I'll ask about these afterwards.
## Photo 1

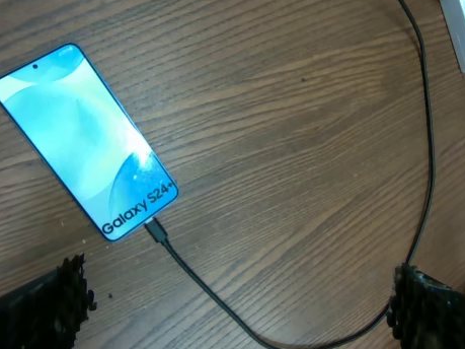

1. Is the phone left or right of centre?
left
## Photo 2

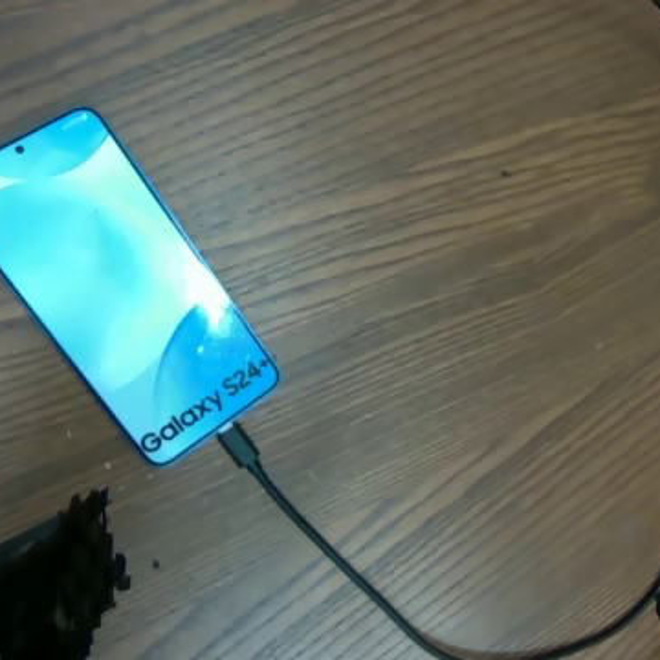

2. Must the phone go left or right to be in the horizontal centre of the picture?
right
